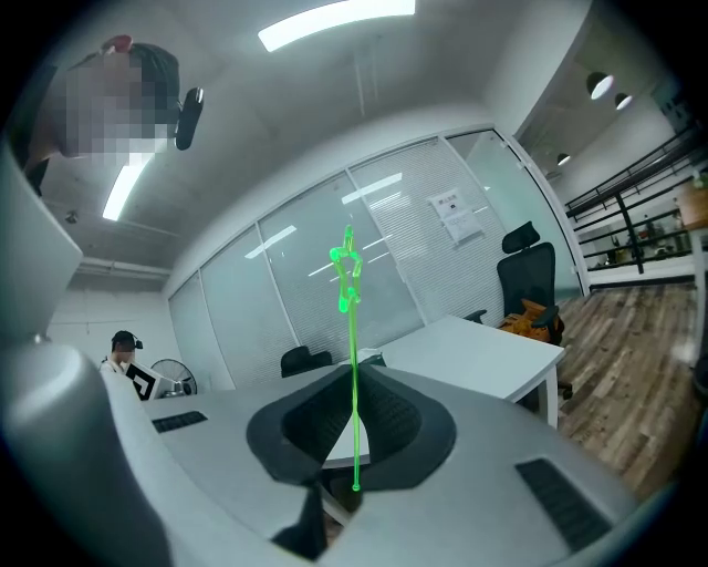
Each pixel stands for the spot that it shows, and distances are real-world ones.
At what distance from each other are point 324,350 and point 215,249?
1.803 m

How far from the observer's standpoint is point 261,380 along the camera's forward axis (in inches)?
57.93

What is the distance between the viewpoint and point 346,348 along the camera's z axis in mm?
1370

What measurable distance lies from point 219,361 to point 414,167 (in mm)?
3036

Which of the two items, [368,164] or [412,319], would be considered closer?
[412,319]

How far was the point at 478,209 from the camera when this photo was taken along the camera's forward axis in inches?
50.00

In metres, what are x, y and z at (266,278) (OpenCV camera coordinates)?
(-0.888, -0.032, 1.552)

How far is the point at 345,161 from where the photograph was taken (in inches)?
60.58

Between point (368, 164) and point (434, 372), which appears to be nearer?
point (434, 372)

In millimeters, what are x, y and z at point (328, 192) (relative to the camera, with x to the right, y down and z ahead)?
(-270, -888, 1534)

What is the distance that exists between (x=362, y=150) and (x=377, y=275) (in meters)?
1.369

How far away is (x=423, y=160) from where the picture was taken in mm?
1405

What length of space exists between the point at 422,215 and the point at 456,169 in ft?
2.205

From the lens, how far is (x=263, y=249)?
5.210 feet

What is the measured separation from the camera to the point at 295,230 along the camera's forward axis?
5.075ft

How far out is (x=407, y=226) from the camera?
1372mm

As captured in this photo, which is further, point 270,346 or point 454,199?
point 270,346
